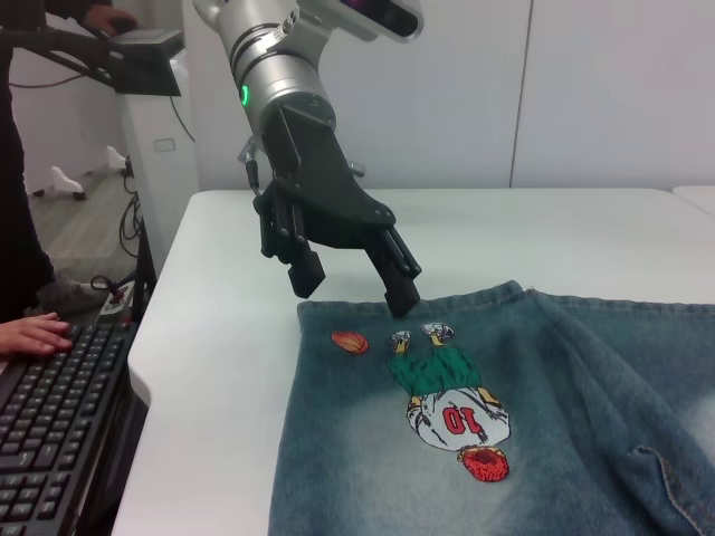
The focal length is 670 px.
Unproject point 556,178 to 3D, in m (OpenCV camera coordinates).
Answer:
(0.242, -0.115, 0.855)

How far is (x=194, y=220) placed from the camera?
0.743 meters

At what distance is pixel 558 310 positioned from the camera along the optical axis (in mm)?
514

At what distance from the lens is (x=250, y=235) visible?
701 mm

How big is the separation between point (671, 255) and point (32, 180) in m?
2.546

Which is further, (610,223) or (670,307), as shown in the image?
(610,223)

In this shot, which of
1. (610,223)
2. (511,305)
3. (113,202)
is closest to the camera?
(511,305)

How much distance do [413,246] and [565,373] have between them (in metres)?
0.258

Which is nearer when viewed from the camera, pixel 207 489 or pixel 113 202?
pixel 207 489

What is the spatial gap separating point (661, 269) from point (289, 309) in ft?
1.107

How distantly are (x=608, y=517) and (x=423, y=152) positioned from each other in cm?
56.5

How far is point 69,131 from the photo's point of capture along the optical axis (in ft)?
9.021

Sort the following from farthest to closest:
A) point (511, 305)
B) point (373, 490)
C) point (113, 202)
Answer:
point (113, 202) → point (511, 305) → point (373, 490)

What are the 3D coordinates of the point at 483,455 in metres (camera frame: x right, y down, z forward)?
(0.066, 0.104, 0.380)

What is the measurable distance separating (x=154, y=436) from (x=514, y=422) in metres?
0.215

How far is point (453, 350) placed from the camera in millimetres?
485

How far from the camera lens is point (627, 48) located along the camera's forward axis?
782 millimetres

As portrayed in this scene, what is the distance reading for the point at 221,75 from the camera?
0.773 metres

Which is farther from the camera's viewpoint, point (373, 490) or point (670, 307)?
point (670, 307)

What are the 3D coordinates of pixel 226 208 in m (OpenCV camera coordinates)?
(-0.159, -0.071, 0.780)

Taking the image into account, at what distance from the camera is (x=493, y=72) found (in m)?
0.787

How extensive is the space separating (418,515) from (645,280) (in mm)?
353

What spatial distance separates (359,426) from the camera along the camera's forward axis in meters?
0.407
